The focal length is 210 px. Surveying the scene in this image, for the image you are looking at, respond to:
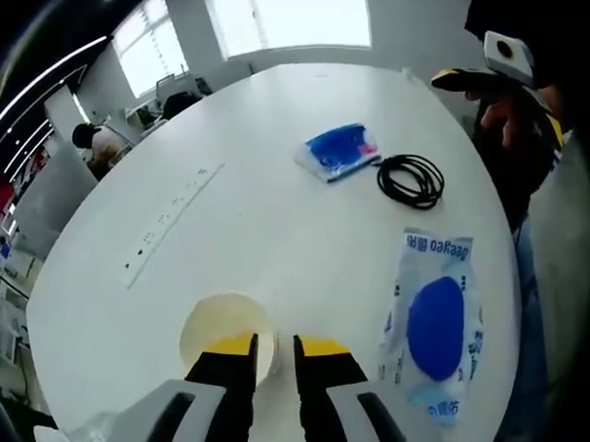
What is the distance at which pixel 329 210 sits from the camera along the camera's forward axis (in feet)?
0.910

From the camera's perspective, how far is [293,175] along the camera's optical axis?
0.335 meters

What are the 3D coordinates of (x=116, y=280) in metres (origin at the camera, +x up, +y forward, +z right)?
(-0.104, 0.261, -0.325)

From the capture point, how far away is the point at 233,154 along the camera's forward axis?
0.417 metres

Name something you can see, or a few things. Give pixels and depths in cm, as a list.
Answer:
- white table [275,166]: 35.9 cm

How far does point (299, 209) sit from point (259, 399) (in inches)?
9.46

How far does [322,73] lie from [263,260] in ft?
3.294

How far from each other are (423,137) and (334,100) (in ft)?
0.979

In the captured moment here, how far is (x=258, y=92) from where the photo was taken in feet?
2.415

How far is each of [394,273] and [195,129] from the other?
0.684m

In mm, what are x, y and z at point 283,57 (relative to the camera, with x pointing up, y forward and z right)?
(1893, 1845, -112)

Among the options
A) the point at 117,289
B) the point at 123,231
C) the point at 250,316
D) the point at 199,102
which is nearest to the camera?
the point at 250,316

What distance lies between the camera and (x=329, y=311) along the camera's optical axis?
196 millimetres

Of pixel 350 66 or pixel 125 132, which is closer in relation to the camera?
pixel 350 66

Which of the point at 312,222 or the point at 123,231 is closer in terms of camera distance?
the point at 312,222

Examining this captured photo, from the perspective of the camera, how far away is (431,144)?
1.170 ft

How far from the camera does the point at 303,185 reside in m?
0.317

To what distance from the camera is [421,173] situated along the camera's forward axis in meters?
0.303
